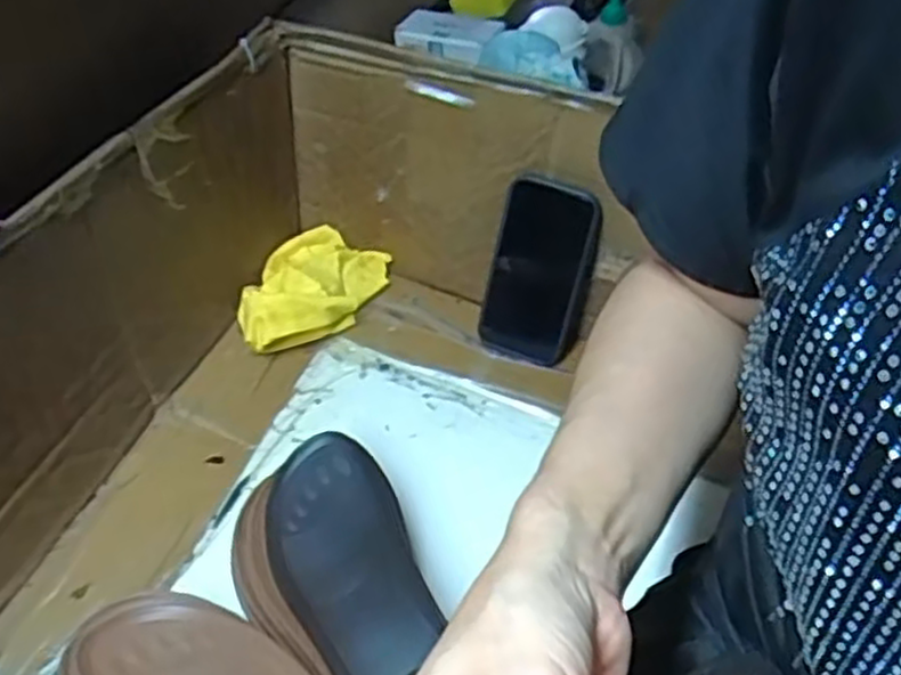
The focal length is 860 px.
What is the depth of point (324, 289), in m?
0.79
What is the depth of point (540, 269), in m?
0.75
